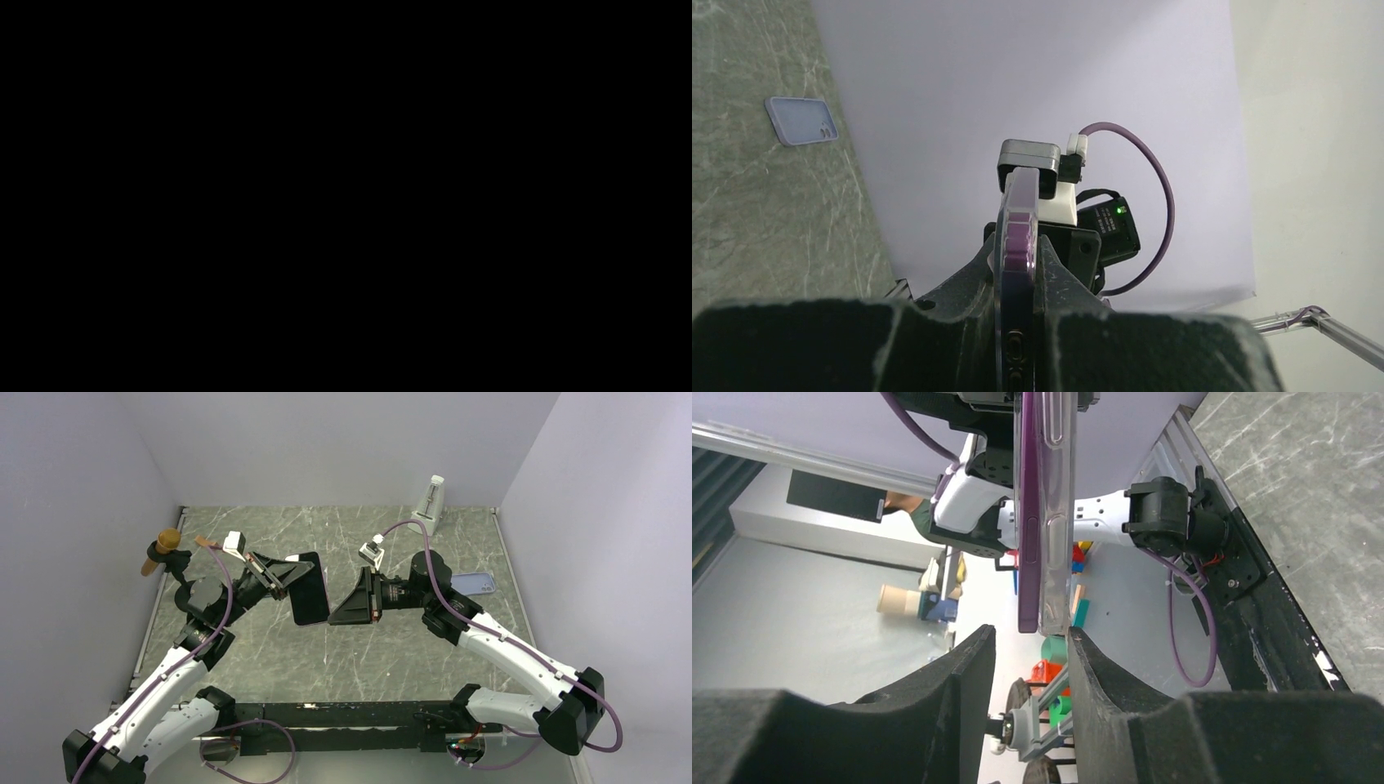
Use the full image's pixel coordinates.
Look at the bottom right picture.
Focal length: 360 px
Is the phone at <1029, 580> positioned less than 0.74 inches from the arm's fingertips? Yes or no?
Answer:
No.
